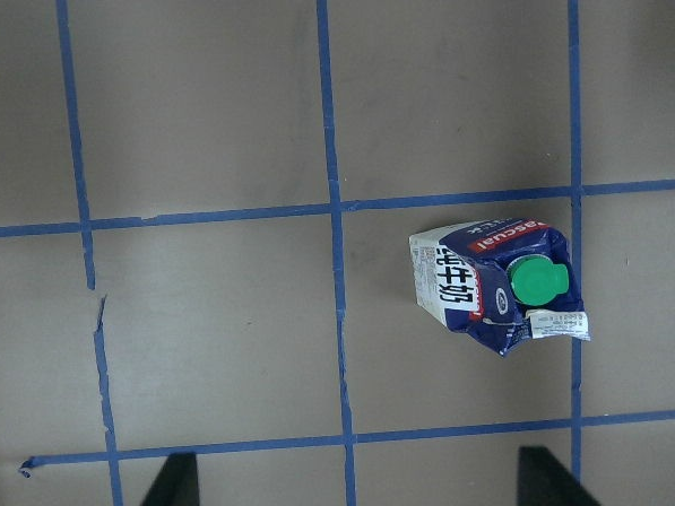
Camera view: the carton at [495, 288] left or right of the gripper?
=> For alignment with the carton at [495, 288], the direction of travel is right.
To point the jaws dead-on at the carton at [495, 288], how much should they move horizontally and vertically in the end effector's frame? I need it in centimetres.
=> The alignment correction needed for the carton at [495, 288] in the gripper's frame is 10.7cm right and 2.5cm up.
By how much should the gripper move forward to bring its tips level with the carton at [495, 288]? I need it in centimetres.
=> Ignoring sideways offset, the carton at [495, 288] is ahead of the fingertips along the tool axis by 19.3cm.
